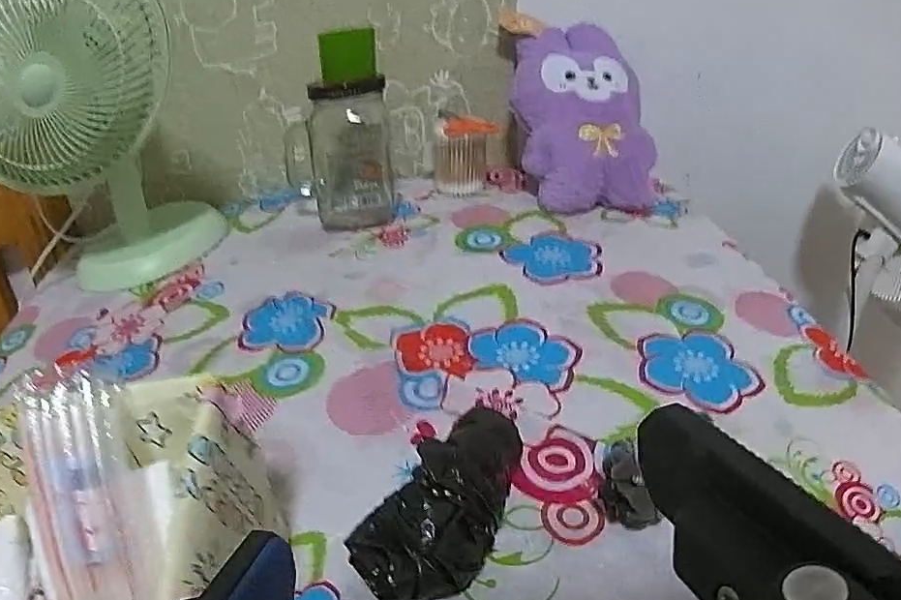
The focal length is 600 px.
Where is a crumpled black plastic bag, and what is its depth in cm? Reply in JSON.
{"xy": [439, 526], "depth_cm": 23.5}
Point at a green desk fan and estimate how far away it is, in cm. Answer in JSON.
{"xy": [57, 81], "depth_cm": 30.2}
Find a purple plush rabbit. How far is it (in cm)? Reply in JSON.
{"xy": [589, 120], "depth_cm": 53.9}
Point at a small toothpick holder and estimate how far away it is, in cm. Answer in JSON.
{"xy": [464, 159], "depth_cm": 58.1}
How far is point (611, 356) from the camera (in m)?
0.378
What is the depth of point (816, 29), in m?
0.636
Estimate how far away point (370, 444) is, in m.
0.312
